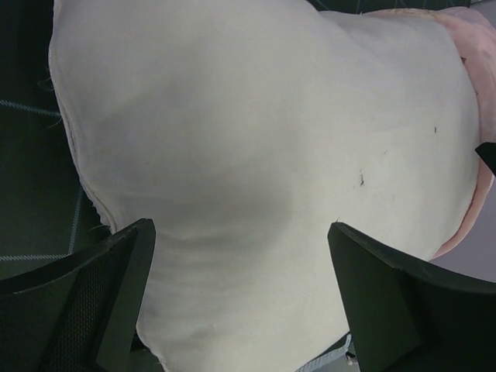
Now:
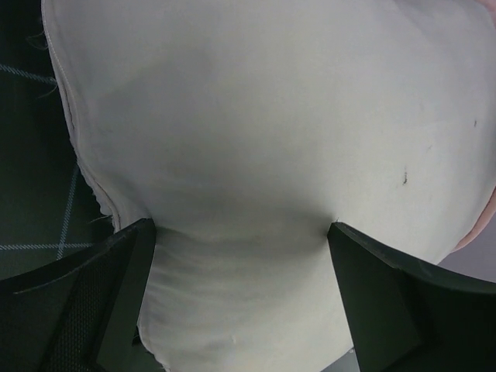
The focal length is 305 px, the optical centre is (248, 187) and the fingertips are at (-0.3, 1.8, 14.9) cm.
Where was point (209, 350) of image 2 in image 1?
[195, 339]
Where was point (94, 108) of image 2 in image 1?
[90, 134]
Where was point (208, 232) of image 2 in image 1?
[185, 232]
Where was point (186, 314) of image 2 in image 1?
[173, 305]
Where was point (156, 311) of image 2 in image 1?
[148, 305]
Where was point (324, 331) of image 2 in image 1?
[300, 322]
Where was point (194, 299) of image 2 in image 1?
[179, 291]
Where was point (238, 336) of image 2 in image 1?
[218, 324]
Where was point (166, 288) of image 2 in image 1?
[156, 283]
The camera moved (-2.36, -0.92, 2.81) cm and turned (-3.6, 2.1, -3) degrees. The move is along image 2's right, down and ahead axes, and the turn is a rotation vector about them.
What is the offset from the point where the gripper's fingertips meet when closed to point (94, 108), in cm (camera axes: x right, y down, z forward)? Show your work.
Match in image 1: (90, 134)
Lens distortion: small
Corrected for the turn = (90, 134) rotated by (3.6, -2.1, 3) degrees = (77, 104)
Disparity in x = 77 - 94 = -17 px
Pixels from centre = 77 - 248 = -171 px
Depth = (focal length × move right - pixels from centre × move ahead) / disparity = (305 × (-2.36) - (-171) × 2.81) / (-17) = (-719.8 - (-480.51)) / (-17) = -239.29 / (-17) = 14.1 cm
Right of the camera = (x - centre x) × depth / focal length = (94 - 248) × 14.1 / 305 = -7.1 cm
Down from the camera = (y - centre y) × depth / focal length = (108 - 187) × 14.1 / 305 = -3.7 cm
Offset = (right, down, depth) - fingertips = (-7.1, -3.7, 14.1) - (-0.3, 1.8, 14.9) = (-6.8, -5.5, -0.8) cm
If I closed now, would that point be between the fingertips? no
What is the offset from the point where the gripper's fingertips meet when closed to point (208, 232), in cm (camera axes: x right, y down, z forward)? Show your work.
Match in image 1: (185, 232)
Lens distortion: small
Corrected for the turn = (185, 232) rotated by (3.6, -2.1, 3) degrees = (172, 209)
Disparity in x = 172 - 208 = -36 px
Pixels from centre = 172 - 248 = -76 px
Depth = (focal length × move right - pixels from centre × move ahead) / disparity = (305 × (-2.36) - (-76) × 2.81) / (-36) = (-719.8 - (-213.56)) / (-36) = -506.24 / (-36) = 14.1 cm
Right of the camera = (x - centre x) × depth / focal length = (208 - 248) × 14.1 / 305 = -1.8 cm
Down from the camera = (y - centre y) × depth / focal length = (232 - 187) × 14.1 / 305 = 2.1 cm
Offset = (right, down, depth) - fingertips = (-1.8, 2.1, 14.1) - (-0.3, 1.8, 14.9) = (-1.5, 0.3, -0.8) cm
If I closed now, would that point be between the fingertips? yes
